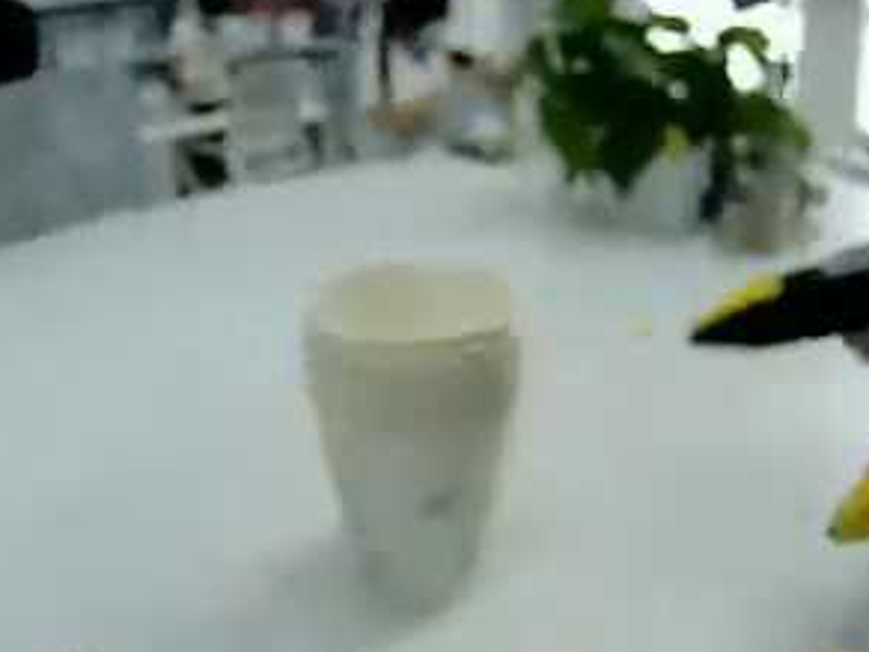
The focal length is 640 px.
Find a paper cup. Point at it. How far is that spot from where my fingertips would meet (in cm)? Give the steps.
Where the fingertips would meet: at (418, 646), depth ≈ 12.4 cm
Paper cup: at (388, 391), depth ≈ 18.2 cm
Ahead = object depth - fingertip depth = 18.2 - 12.4 = 5.8 cm
Right of the fingertips ≈ -0.9 cm
Down from the fingertips ≈ -5.3 cm
Distance = √(ahead² + right² + down²) = √(5.8² + (-0.9)² + (-5.3)²) = 7.9 cm
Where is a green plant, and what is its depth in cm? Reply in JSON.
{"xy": [635, 87], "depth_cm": 60.4}
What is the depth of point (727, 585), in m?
0.237
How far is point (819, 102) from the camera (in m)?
4.079
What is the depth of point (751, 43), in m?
0.597
